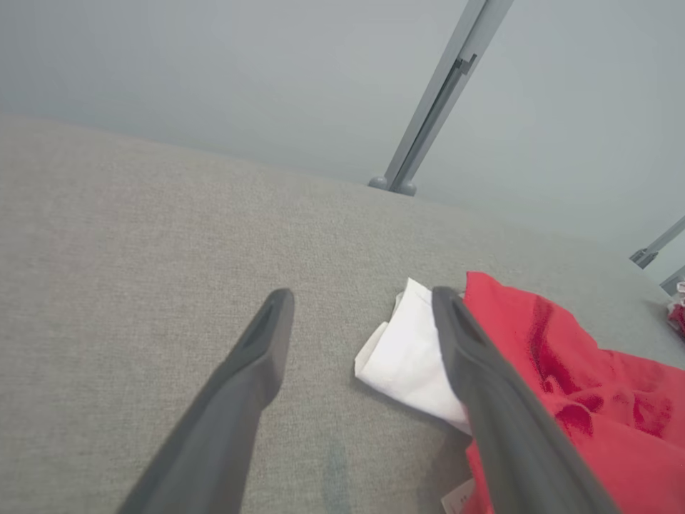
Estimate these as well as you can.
From where this photo was taken, how far away is point x=347, y=127 (m)? Its depth is about 0.651 metres.
Relative to the camera, is point x=242, y=184 farther off than point x=218, y=397? Reply YES or NO. YES.
Can you tell if point x=41, y=355 is closer to the camera than point x=327, y=71? Reply YES or NO. YES.
Compute the depth of point x=480, y=93 in camera coordinates. Use m. Roughly 0.655 metres.
Next, the distance between point x=512, y=46 and point x=327, y=71. Use m. 0.330 metres or so.
